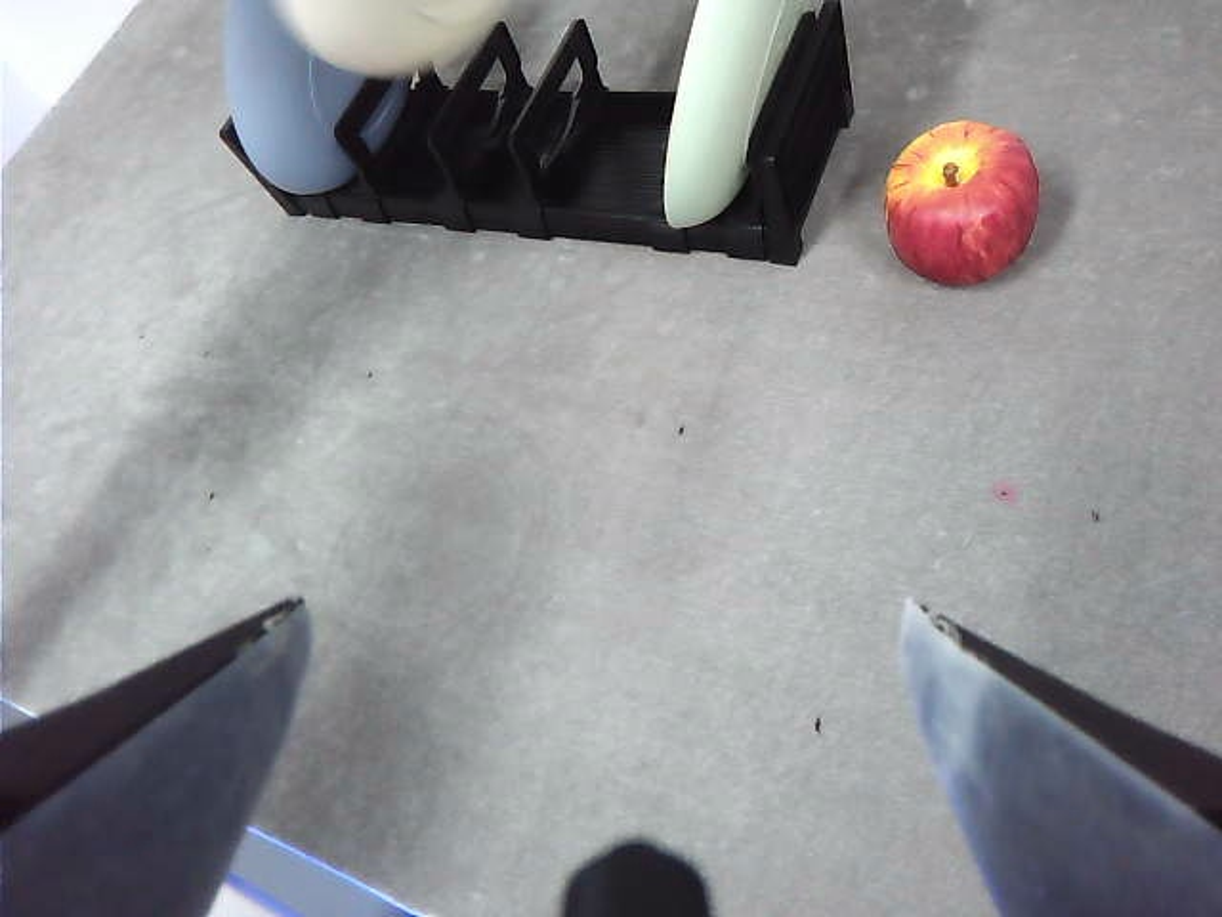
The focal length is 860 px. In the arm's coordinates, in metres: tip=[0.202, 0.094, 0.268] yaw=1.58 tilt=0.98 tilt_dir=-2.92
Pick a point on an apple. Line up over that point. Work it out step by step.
Apple: at (961, 201)
Where the gripper would land: (809, 863)
Error right in the image ≈ 0.104 m
Error up in the image ≈ 0.264 m
Image right, in the arm's axes = (cos(yaw), sin(yaw)) = (cos(1.58), sin(1.58)) = (-0.009, 1.000)
Image up, in the arm's axes = (-sin(yaw), cos(yaw)) = (-1.000, -0.009)
Move = error right × image right + error up × image up = 0.104 × (-0.009, 1.000) + 0.264 × (-1.000, -0.009) = (-0.265, 0.102) m
New position = tip + move = (0.202, 0.094) + (-0.265, 0.102) = (-0.063, 0.196) m
Distance to move = √((-0.265)² + 0.102²) = 0.284 m
Already lined up (within 0.02 m)? 0.284 ≥ 0.02, so no
